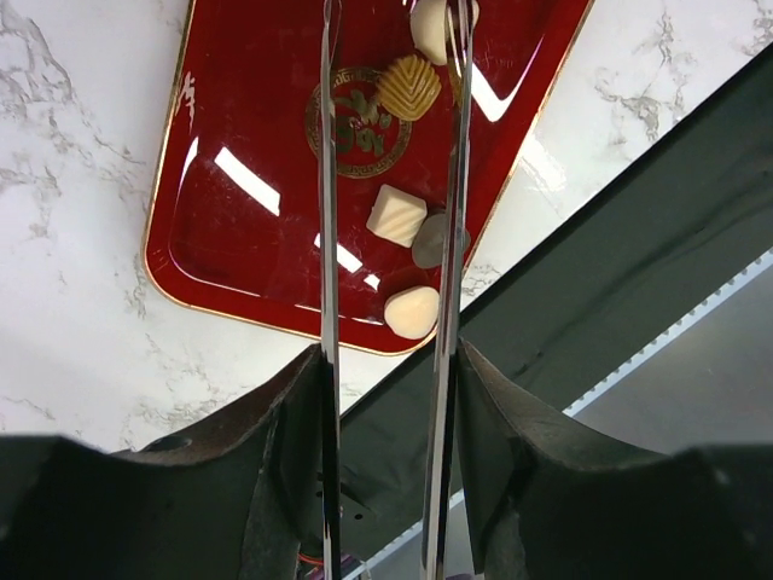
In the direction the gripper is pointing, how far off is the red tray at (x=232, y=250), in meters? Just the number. 0.105
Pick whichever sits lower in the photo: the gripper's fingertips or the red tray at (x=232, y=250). the gripper's fingertips
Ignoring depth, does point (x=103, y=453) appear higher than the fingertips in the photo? no
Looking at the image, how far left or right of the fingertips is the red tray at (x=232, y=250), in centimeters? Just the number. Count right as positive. -8.8
